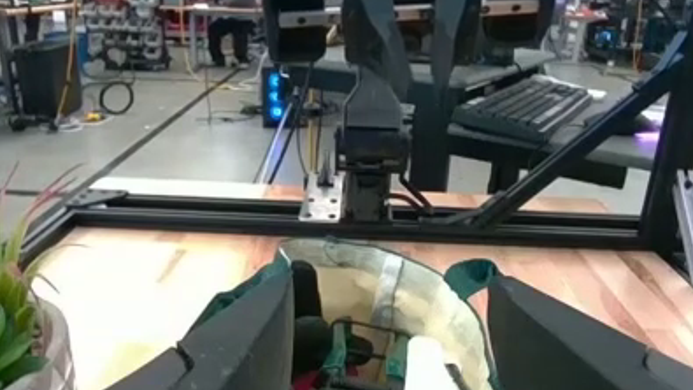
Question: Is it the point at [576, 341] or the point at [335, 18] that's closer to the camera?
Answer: The point at [576, 341] is closer.

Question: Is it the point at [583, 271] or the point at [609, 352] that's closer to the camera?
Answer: The point at [609, 352] is closer.

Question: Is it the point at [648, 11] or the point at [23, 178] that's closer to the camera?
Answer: The point at [23, 178] is closer.

